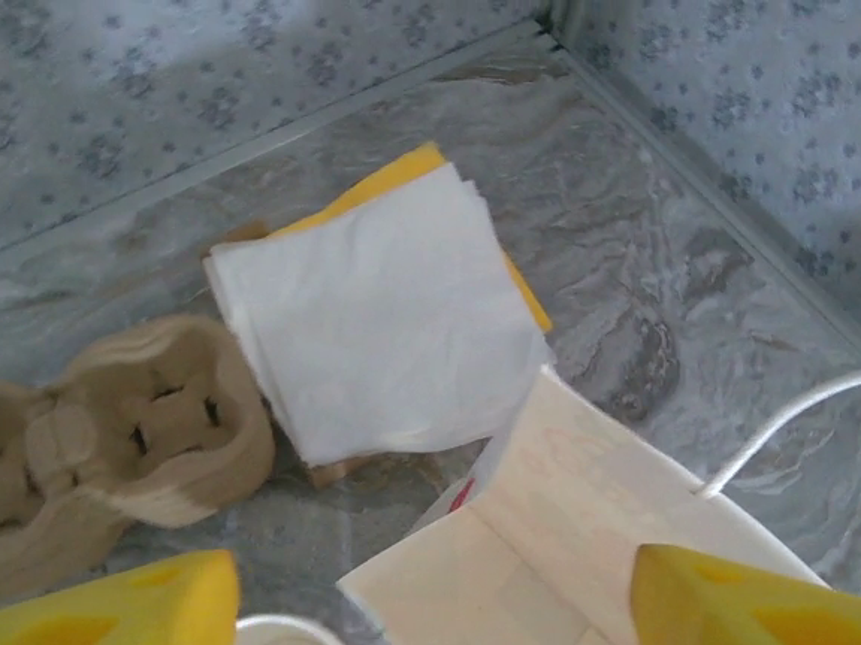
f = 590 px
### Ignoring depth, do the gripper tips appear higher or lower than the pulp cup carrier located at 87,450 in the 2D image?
Lower.

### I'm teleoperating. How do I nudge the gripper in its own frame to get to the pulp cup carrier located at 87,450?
Left 189 mm, down 112 mm, forward 197 mm.

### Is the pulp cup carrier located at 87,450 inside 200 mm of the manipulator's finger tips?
No.

